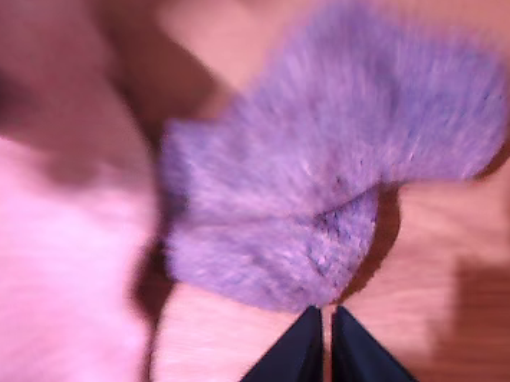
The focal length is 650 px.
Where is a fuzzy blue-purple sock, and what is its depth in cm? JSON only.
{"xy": [335, 173], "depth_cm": 23.5}
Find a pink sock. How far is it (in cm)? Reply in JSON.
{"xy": [6, 289], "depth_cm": 26.4}
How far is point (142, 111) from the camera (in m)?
0.295
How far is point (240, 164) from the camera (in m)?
0.239
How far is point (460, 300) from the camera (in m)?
0.258
